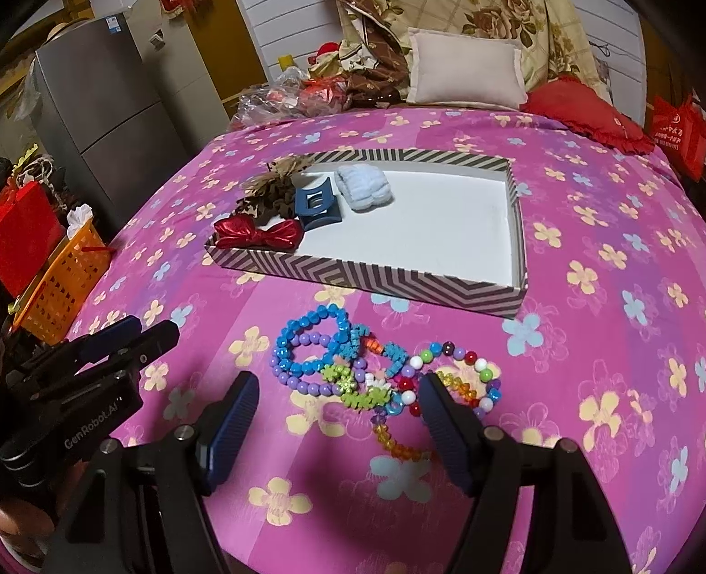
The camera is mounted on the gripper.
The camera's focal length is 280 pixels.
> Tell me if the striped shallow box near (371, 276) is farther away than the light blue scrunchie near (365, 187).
No
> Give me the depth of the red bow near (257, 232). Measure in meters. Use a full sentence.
Along the camera's viewing axis, the red bow near (257, 232) is 0.298 m out.
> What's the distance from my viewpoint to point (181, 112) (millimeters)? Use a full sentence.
From the lens, point (181, 112) is about 1281 mm away.
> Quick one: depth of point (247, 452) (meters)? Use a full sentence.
Point (247, 452) has a depth from the camera of 0.170 m.
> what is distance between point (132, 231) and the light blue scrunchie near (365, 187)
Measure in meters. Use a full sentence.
The distance of point (132, 231) from the light blue scrunchie near (365, 187) is about 0.616 m.
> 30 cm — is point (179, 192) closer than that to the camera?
No
